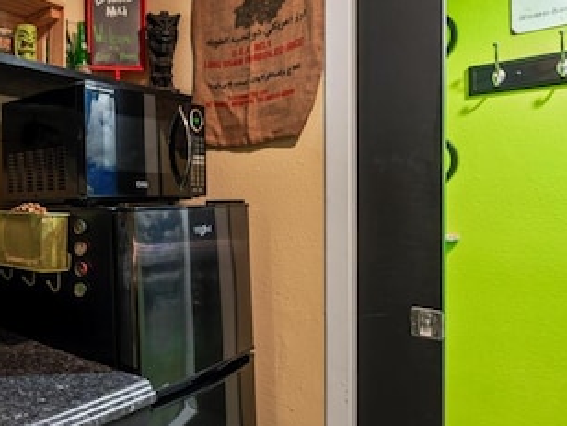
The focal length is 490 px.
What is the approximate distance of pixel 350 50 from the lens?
129 centimetres

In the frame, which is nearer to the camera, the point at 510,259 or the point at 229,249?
the point at 229,249

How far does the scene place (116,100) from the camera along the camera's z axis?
3.77 ft

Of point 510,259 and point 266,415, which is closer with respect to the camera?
point 266,415

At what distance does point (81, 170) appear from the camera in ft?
3.53

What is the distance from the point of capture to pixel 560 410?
209 cm

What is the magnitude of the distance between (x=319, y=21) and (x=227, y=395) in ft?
3.34

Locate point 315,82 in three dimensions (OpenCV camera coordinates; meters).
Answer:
(0.08, -0.36, 1.34)

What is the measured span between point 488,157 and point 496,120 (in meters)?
0.16

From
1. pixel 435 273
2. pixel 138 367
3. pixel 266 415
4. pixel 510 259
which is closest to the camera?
pixel 138 367

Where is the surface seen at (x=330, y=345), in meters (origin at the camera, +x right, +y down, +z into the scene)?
(0.11, 0.34, 1.35)

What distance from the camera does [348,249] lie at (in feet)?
4.31

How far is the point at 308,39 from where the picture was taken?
134cm

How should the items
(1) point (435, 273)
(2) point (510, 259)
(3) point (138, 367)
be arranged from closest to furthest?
(3) point (138, 367)
(1) point (435, 273)
(2) point (510, 259)

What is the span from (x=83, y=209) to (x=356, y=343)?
0.77 m

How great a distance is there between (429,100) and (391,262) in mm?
403

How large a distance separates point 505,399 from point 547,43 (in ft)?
4.69

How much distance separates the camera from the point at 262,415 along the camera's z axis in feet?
4.84

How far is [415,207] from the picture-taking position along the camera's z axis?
1.25m

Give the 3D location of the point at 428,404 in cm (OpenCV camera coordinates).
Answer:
(32, 44, 125)

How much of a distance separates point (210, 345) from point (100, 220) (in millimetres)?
431

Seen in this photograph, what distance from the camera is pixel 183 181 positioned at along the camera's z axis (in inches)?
52.8

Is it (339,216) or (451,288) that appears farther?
(451,288)
